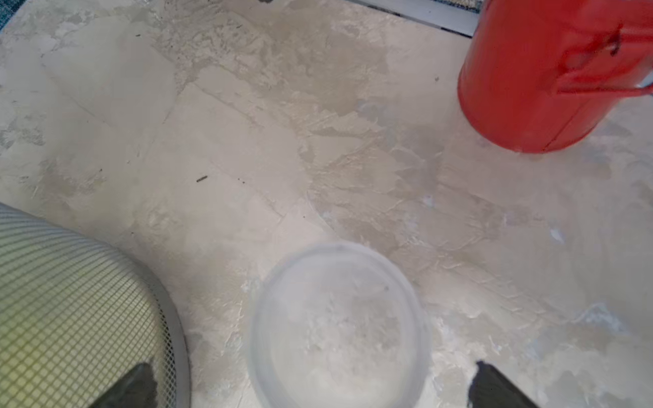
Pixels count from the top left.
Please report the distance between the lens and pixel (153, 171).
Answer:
26.9 cm
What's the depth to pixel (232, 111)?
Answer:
27.5 cm
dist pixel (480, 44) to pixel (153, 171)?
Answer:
24.8 cm
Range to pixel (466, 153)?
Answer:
23.5 cm
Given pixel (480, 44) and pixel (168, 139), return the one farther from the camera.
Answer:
pixel (168, 139)
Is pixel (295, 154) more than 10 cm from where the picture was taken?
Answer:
yep
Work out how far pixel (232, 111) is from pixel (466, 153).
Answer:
18.2 cm
